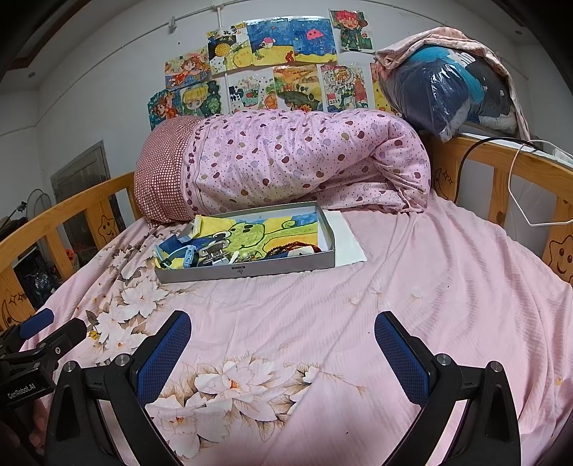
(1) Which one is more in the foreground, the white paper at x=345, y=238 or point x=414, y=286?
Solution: point x=414, y=286
